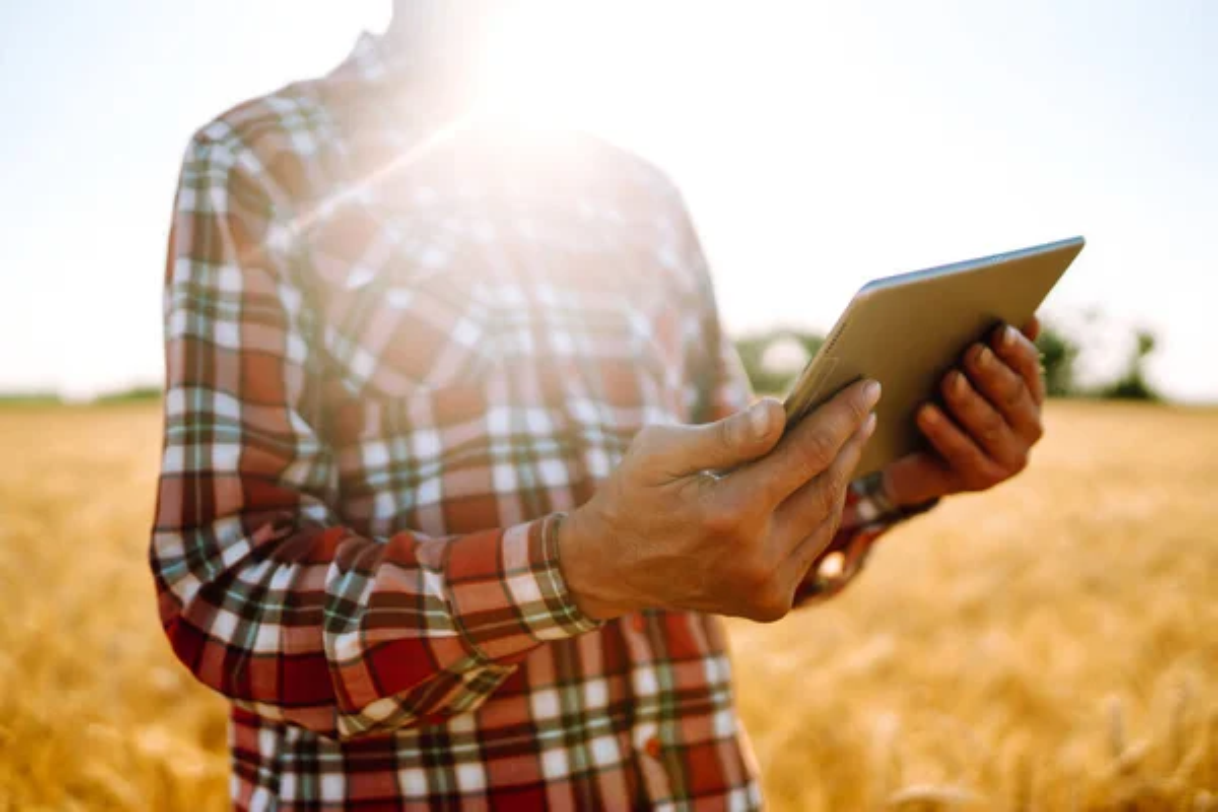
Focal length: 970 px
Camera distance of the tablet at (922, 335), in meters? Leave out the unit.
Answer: 0.566
